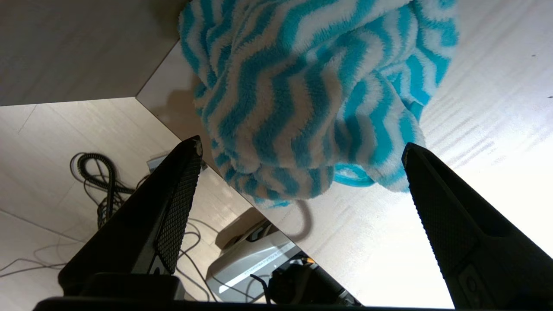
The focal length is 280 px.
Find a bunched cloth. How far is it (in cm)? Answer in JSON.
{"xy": [311, 86], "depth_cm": 13.2}
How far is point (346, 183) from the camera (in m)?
0.239
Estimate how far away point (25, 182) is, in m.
1.152
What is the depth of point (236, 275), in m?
0.917
